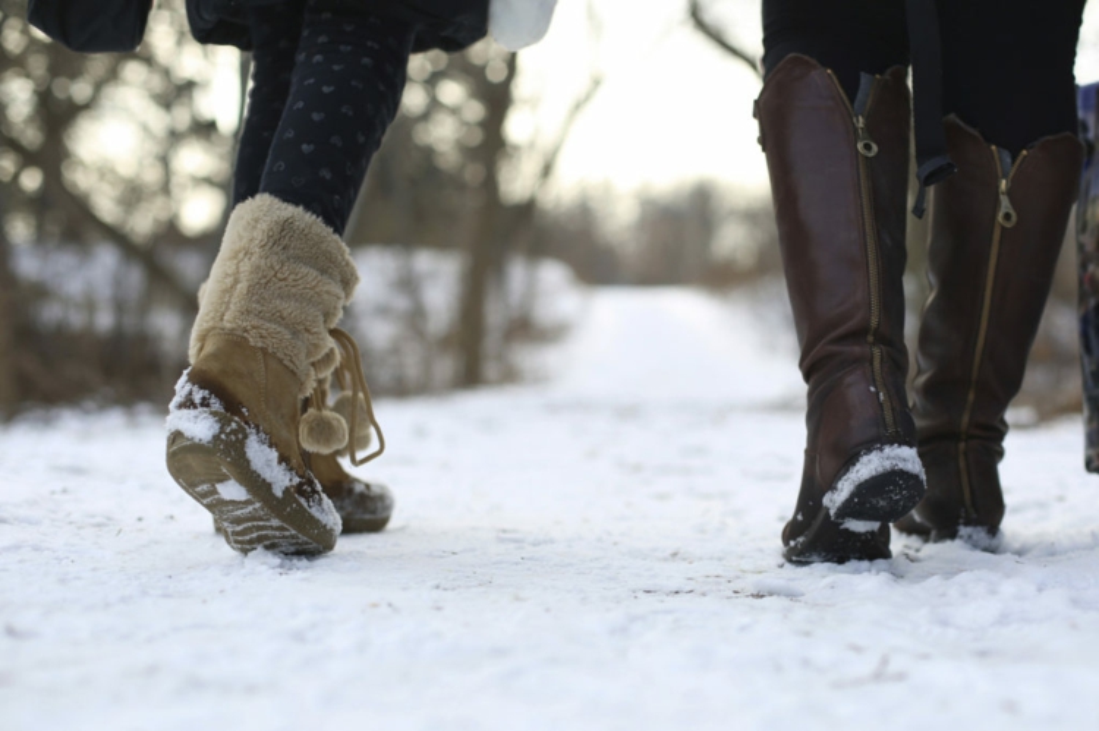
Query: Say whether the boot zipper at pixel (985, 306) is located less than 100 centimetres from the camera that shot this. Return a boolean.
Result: False
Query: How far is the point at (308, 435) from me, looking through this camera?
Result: ~113.5 centimetres
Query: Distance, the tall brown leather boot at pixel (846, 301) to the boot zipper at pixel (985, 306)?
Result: ~24.0 centimetres
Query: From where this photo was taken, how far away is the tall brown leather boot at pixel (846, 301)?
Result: ~109.8 centimetres
